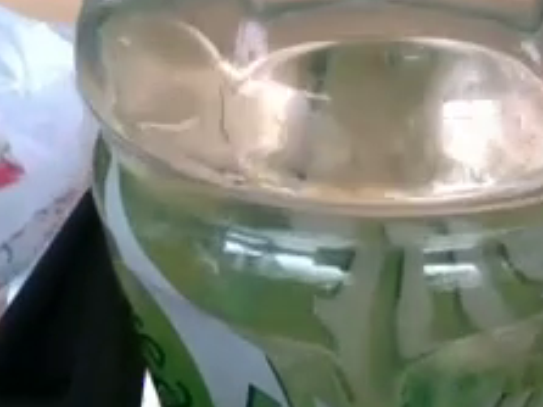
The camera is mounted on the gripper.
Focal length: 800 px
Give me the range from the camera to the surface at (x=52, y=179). 49.1 centimeters.
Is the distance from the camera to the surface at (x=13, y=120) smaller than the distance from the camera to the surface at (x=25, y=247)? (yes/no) No.
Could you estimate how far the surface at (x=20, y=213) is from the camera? 47.2 centimeters.
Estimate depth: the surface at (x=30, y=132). 59.3 centimeters.
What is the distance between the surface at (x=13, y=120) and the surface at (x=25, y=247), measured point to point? 17.5 centimeters.
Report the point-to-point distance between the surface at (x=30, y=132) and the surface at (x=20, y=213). 13.8 centimeters.
